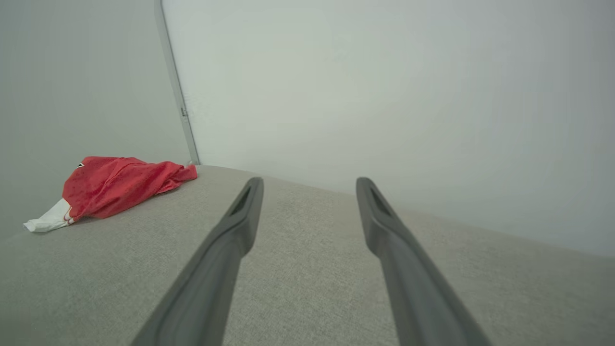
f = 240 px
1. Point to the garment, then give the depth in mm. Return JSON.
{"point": [115, 185], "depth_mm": 402}
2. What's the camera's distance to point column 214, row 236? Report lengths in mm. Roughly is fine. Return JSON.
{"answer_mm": 76}
